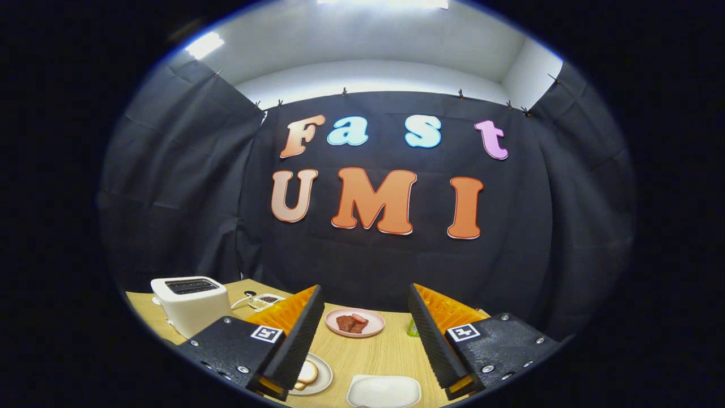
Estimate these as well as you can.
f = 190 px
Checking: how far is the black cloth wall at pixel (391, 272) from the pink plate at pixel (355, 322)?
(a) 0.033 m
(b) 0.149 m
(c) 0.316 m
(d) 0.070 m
c

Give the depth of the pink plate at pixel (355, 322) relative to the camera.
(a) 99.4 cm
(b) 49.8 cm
b

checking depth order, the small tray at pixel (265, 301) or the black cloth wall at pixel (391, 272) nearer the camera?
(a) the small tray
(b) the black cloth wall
a

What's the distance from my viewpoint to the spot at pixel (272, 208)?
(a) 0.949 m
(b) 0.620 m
a

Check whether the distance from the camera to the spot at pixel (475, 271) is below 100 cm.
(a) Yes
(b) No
a

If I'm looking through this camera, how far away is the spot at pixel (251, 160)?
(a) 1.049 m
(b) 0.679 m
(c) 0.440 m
a

